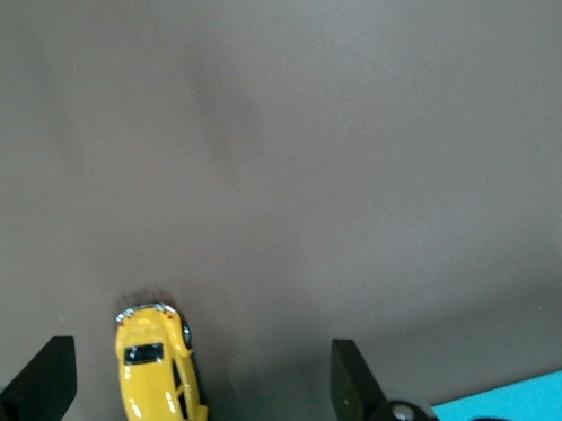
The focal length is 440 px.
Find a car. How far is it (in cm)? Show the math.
Location: (161, 383)
Edges: (121, 393), (196, 375)
Apparent span = √((196 - 121)² + (393 - 375)²) = 77 px
True span ≈ 4.8 cm
Distance = focal length × true span / apparent span = 440 × 4.8 / 77 = 27.4 cm
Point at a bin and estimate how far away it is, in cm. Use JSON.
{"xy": [538, 397], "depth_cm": 27.3}
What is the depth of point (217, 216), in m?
0.280
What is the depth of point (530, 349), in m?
0.271
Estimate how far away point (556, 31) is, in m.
0.244
